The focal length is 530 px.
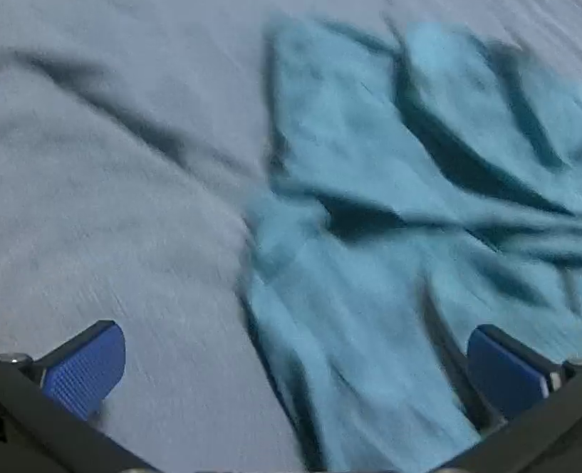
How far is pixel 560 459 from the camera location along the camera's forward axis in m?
0.06

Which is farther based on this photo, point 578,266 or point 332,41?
point 332,41

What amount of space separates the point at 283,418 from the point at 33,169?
232mm

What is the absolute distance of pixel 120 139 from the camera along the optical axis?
1.212ft

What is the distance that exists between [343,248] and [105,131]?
0.20 metres

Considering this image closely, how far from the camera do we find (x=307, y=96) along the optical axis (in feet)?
1.77

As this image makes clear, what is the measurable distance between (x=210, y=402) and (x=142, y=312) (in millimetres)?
53

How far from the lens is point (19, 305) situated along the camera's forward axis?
0.23m

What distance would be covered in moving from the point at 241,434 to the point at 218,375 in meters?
0.03

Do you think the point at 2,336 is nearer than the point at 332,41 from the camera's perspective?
Yes

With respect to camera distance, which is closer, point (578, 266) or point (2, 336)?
point (2, 336)

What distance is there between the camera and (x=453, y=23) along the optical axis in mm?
822

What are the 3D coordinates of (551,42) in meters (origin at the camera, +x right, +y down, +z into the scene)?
(0.502, -0.365, 0.883)

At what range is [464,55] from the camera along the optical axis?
607 mm

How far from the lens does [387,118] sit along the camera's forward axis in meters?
0.57

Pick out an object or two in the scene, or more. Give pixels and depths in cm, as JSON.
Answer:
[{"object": "teal garment", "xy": [481, 182], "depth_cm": 52.6}, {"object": "blue bedspread", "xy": [111, 97], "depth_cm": 43.6}]

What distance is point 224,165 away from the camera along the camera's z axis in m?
0.45

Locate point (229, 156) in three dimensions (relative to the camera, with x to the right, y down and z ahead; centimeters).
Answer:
(-5.4, -7.0, 46.0)
